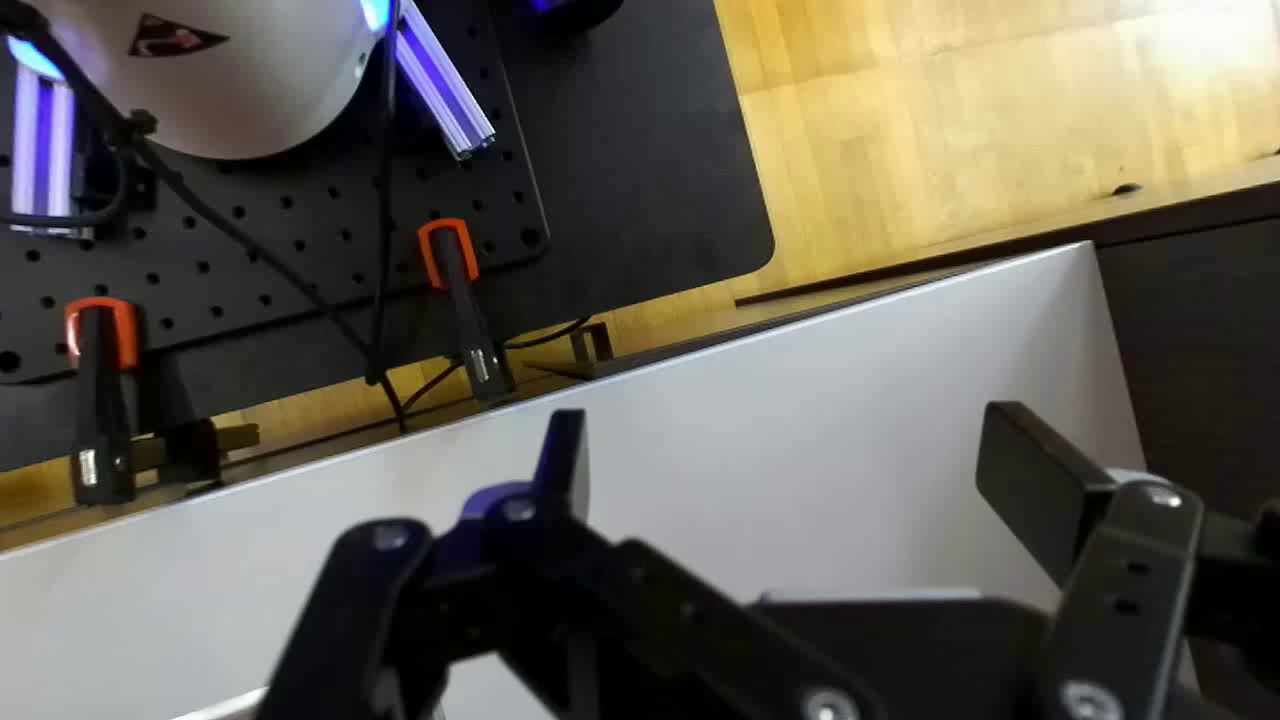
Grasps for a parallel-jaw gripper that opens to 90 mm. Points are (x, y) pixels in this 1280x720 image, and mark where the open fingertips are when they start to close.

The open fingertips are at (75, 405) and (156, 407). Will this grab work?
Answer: Yes

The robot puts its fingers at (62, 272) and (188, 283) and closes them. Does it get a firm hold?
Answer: No

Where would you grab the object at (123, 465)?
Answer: [[71, 401], [157, 398]]

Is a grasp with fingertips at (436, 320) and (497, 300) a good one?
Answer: Yes

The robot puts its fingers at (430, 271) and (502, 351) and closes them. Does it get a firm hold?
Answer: No

